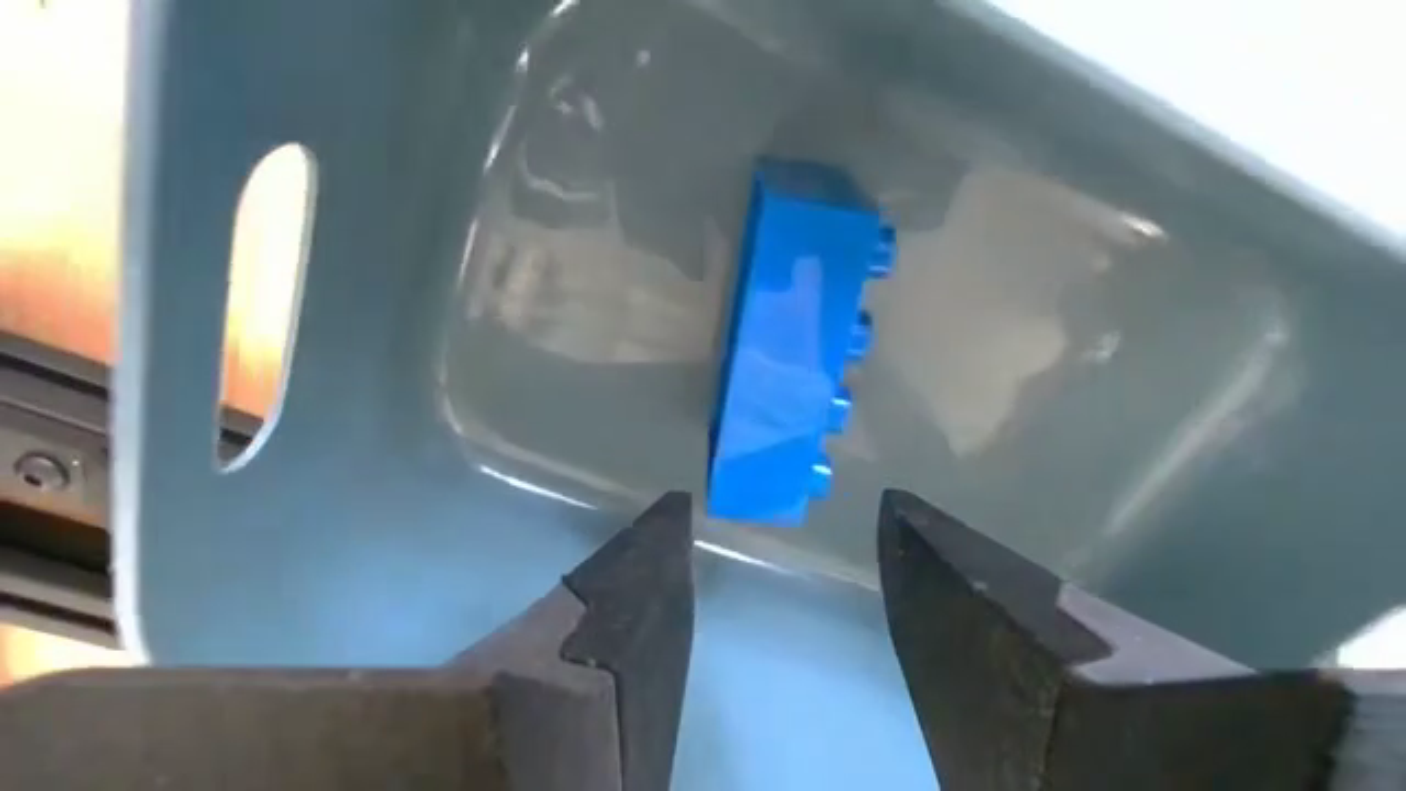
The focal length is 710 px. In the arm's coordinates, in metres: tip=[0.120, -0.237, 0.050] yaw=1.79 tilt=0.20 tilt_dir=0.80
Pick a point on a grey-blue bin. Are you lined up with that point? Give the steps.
Grey-blue bin: pixel (201, 418)
Going straight down, the gripper lands at: (743, 416)
Gap right in the image: about -0.075 m
Gap up in the image: about 0.026 m
Image right, in the arm's axes = (cos(yaw), sin(yaw)) = (cos(1.79), sin(1.79)) = (-0.217, 0.976)
Image up, in the arm's axes = (-sin(yaw), cos(yaw)) = (-0.976, -0.217)
Move = gap right * image right + gap up * image up = -0.075 * (-0.217, 0.976) + 0.026 * (-0.976, -0.217) = (-0.009, -0.079) m
New position = tip + move = (0.120, -0.237) + (-0.009, -0.079) = (0.111, -0.316) m
Distance to move = sqrt((-0.009)^2 + (-0.079)^2) = 0.080 m
Lined up (within 0.02 m)? 0.080 >= 0.02, so no
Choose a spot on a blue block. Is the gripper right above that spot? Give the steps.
Blue block: pixel (791, 339)
Going straight down, the gripper lands at: (743, 416)
Gap right in the image: about 0.009 m
Gap up in the image: about 0.016 m
Image right, in the arm's axes = (cos(yaw), sin(yaw)) = (cos(1.79), sin(1.79)) = (-0.217, 0.976)
Image up, in the arm's axes = (-sin(yaw), cos(yaw)) = (-0.976, -0.217)
Move = gap right * image right + gap up * image up = 0.009 * (-0.217, 0.976) + 0.016 * (-0.976, -0.217) = (-0.018, 0.005) m
New position = tip + move = (0.120, -0.237) + (-0.018, 0.005) = (0.102, -0.232) m
Distance to move = sqrt((-0.018)^2 + 0.005^2) = 0.019 m
Lined up (within 0.02 m)? 0.019 < 0.02, so yes
